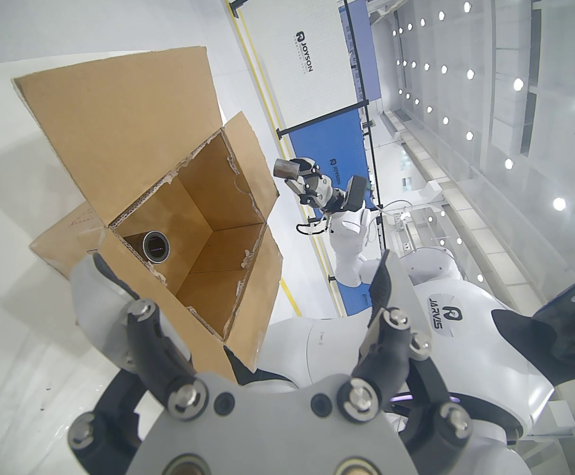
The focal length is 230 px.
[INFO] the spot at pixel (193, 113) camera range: 1 foot
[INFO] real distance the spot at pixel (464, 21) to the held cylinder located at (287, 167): 21 feet
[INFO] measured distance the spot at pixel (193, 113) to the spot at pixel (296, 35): 9 feet
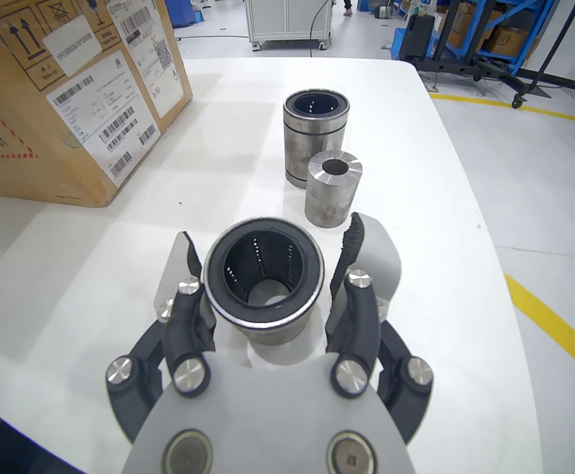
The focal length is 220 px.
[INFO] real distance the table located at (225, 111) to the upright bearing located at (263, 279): 1 foot
